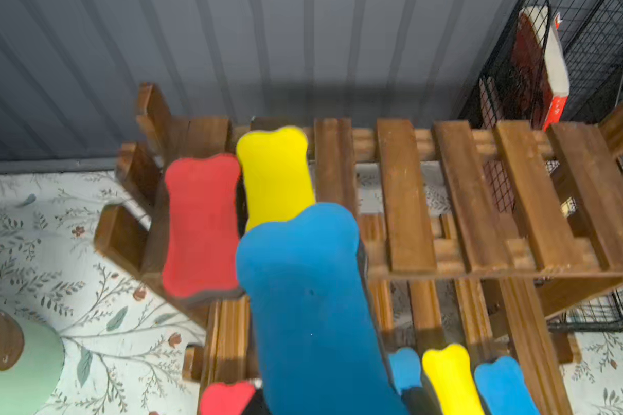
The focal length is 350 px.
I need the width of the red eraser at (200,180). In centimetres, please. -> ~3.1 cm
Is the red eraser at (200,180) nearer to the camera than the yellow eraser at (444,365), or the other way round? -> The red eraser
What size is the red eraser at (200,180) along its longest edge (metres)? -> ~0.069 m
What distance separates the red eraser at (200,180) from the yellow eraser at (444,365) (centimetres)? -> ~20.9 cm
